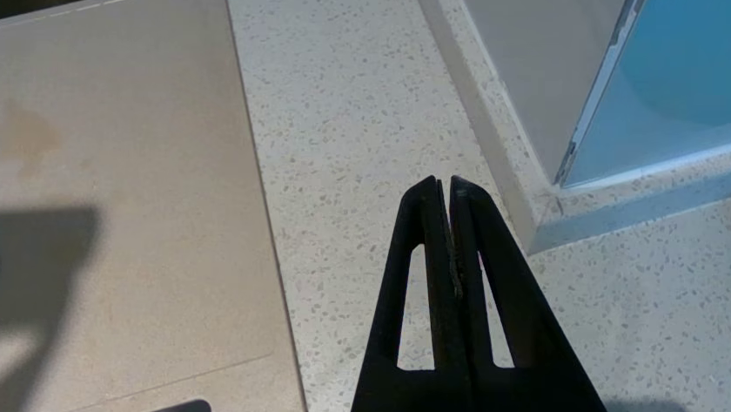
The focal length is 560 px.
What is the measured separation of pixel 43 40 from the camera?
1.485 ft

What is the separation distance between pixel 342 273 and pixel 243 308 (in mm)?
63

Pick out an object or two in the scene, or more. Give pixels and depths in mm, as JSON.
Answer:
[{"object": "counter", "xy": [357, 91], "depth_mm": 406}]

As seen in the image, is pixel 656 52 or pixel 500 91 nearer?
pixel 656 52

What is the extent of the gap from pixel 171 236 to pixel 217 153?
65 millimetres

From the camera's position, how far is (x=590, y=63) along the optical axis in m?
0.228

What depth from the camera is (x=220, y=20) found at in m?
0.447

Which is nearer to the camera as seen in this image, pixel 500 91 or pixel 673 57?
pixel 673 57

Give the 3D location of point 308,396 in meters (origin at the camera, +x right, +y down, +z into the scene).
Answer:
(-0.031, 0.105, 0.314)

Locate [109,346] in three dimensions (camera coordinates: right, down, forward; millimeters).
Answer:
(-150, 82, 337)

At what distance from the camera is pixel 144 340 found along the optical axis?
337 mm

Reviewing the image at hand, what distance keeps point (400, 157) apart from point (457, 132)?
4.2cm

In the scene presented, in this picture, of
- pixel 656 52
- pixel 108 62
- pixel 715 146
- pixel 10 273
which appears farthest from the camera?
pixel 108 62

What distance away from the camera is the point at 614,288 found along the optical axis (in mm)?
323

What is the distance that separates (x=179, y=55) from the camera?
0.435 meters

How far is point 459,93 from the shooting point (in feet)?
1.276

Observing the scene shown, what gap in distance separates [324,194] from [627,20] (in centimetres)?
21.9

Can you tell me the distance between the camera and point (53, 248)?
1.214ft
